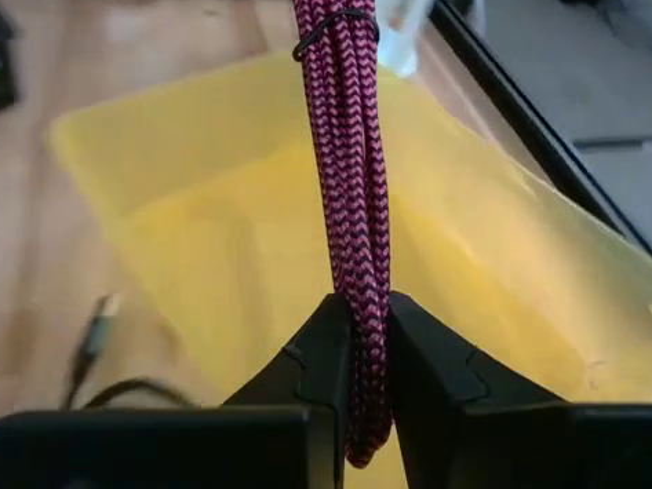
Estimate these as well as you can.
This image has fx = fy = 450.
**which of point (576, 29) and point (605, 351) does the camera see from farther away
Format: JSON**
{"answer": "point (576, 29)"}

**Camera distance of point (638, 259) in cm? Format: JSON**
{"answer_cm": 21.1}

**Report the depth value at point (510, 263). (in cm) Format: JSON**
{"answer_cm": 27.1}

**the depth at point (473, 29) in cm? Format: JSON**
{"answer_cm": 44.8}

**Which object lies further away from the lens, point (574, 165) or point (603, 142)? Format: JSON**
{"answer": "point (603, 142)"}

